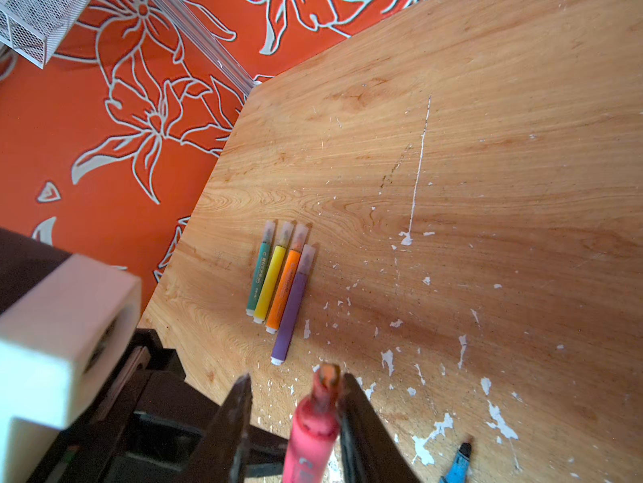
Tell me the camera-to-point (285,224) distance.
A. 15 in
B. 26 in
A. 15 in
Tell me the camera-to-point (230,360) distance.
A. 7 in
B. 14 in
B. 14 in
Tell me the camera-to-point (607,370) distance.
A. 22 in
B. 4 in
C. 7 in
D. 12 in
C. 7 in
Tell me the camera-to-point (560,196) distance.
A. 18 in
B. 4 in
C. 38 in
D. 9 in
D. 9 in
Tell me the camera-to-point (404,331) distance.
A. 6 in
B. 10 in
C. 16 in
B. 10 in
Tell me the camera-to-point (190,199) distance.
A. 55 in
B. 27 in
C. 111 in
B. 27 in
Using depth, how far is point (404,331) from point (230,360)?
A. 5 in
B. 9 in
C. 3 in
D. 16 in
B. 9 in
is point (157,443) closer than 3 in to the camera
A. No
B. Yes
A. No
